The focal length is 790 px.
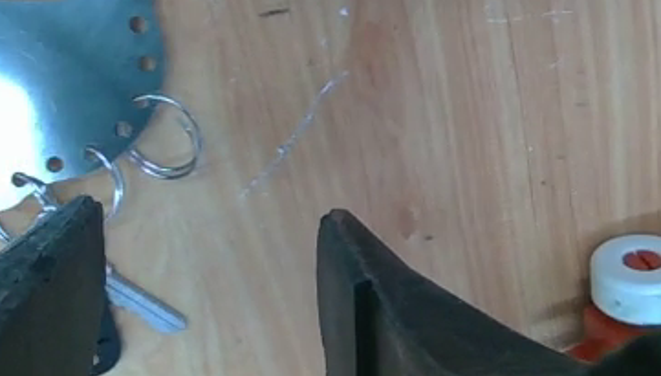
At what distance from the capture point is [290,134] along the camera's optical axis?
20.7cm

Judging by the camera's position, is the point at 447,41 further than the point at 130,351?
No

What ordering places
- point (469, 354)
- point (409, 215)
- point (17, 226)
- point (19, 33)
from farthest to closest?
1. point (409, 215)
2. point (17, 226)
3. point (19, 33)
4. point (469, 354)

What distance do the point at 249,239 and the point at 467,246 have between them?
0.063 m

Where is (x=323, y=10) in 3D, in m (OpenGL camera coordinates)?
(-0.002, 0.044, -0.193)

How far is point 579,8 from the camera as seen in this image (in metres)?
0.207

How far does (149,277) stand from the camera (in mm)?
217

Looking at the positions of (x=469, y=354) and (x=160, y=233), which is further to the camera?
(x=160, y=233)

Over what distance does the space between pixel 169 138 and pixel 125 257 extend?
0.123ft

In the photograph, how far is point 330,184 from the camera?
0.215 metres

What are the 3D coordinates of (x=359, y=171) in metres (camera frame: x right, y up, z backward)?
(0.007, 0.005, -0.216)

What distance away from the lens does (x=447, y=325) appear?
3.53 inches

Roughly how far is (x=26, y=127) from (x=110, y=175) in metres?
0.026

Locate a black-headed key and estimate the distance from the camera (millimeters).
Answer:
(145,305), 219 millimeters

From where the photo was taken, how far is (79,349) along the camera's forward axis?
11.8cm

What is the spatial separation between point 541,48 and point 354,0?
0.052m

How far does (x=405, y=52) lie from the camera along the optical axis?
0.203 metres

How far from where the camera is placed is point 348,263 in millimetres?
111
